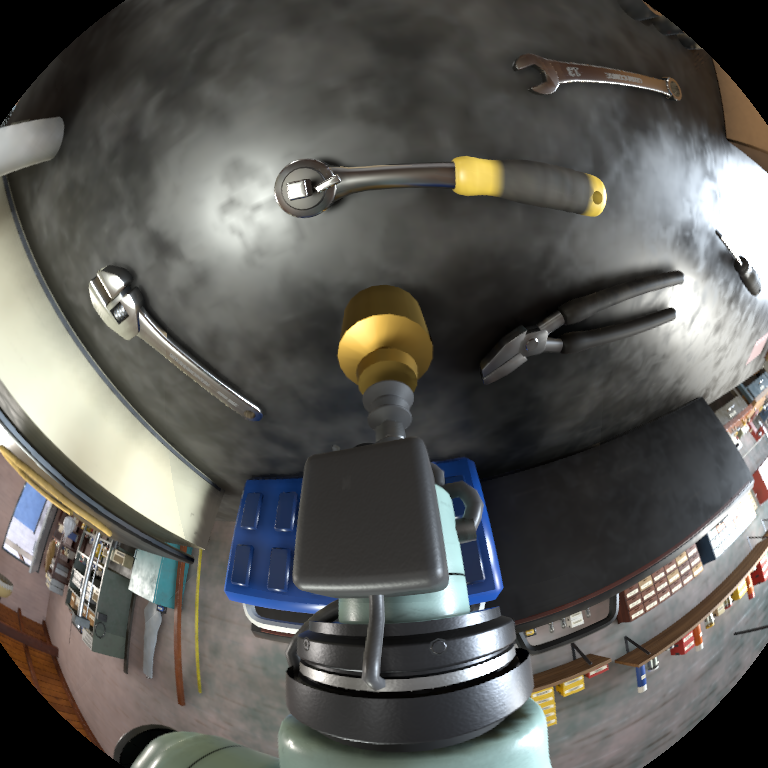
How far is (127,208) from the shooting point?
0.356 feet

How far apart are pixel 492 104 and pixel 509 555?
0.411 metres

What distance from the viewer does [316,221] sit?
5.62 inches

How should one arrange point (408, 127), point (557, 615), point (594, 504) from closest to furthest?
point (408, 127), point (557, 615), point (594, 504)

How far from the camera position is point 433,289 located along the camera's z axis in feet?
0.581

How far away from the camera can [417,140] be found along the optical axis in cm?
11.2

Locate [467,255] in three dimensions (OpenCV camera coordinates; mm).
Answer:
(54, -82, 161)

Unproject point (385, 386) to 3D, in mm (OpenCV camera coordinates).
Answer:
(1, 1, 127)

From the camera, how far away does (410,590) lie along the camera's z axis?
0.044 meters

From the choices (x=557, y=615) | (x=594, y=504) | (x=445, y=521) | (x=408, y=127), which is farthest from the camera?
(x=594, y=504)

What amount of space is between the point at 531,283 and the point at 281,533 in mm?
337

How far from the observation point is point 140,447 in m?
0.239

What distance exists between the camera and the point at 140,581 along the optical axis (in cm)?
129.7

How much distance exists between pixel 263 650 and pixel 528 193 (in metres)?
2.384

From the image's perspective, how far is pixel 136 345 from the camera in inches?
7.32

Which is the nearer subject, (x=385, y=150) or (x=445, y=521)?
(x=445, y=521)

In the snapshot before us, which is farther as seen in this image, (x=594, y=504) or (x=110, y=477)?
(x=594, y=504)

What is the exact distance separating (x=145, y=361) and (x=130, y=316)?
0.063m

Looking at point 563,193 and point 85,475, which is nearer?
point 563,193

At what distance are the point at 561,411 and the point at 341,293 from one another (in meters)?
0.266

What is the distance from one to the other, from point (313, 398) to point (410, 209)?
0.171m

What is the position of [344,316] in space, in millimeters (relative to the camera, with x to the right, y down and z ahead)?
(-25, -43, 174)

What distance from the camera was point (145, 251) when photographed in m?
0.134
